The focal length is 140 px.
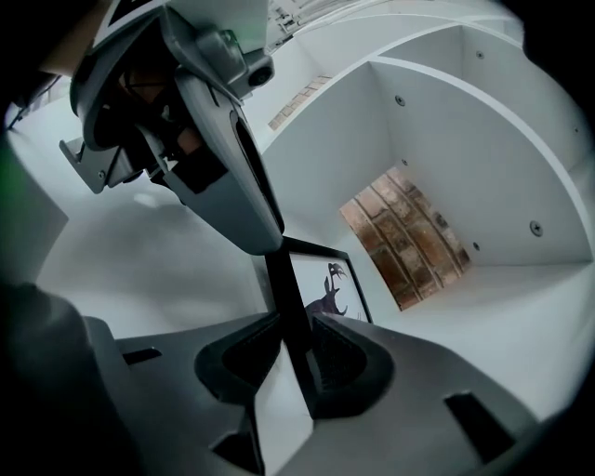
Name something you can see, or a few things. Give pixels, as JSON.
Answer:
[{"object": "niche floor", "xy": [502, 316]}]

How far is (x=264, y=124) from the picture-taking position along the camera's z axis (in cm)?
67.5

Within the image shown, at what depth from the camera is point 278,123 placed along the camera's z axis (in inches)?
27.91

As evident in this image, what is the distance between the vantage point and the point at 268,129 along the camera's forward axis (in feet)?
2.352
